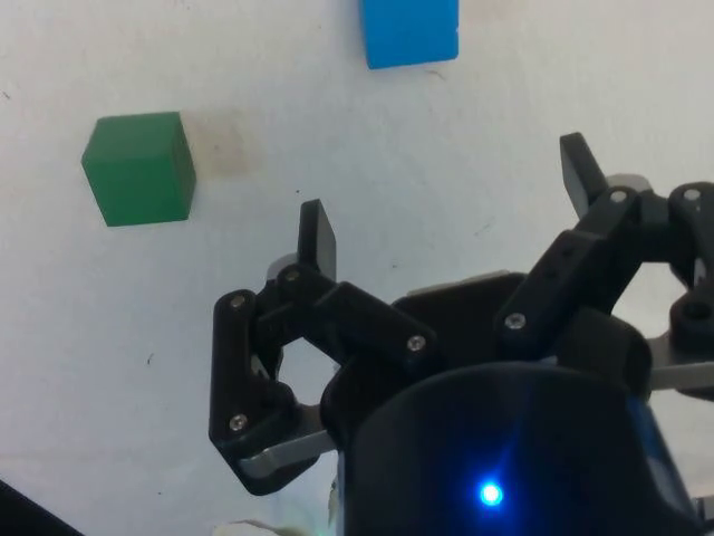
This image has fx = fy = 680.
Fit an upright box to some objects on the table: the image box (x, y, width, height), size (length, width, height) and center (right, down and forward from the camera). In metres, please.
- green cube: [83, 113, 112, 114]; [0.052, 0.048, 0.050]; [-0.130, -0.063, 0.424] m

